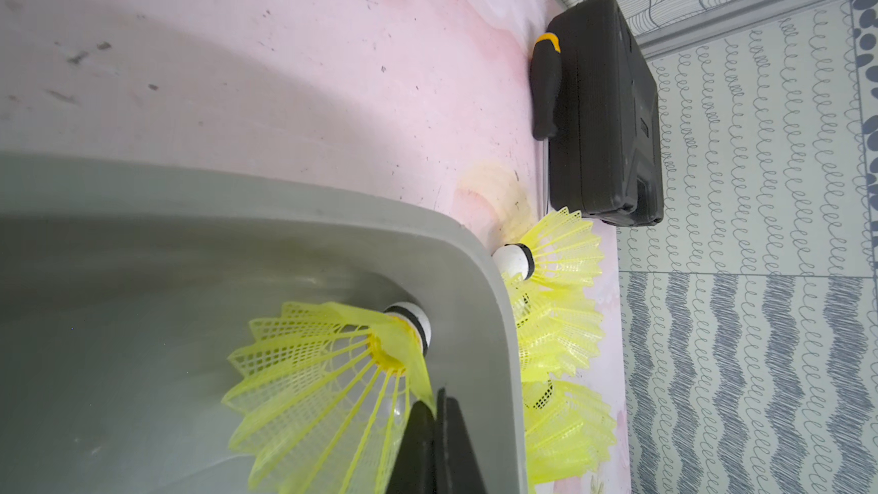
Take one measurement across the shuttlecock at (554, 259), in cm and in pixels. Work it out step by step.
Actual size ≈ 4.9 cm
Edge pixels: (532, 228), (573, 286)
Size in pixels = √((573 − 532)² + (286 − 228)²) = 71 px
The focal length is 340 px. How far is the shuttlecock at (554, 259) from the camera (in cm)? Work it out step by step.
Depth = focal length × actual size ÷ size in pixels = 340 × 4.9 ÷ 71 = 23.5 cm
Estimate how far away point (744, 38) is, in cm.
47.7
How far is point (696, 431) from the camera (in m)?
0.52
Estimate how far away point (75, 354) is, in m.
0.09
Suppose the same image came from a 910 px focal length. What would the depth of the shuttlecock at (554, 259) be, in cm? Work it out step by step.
Depth = focal length × actual size ÷ size in pixels = 910 × 4.9 ÷ 71 = 62.8 cm
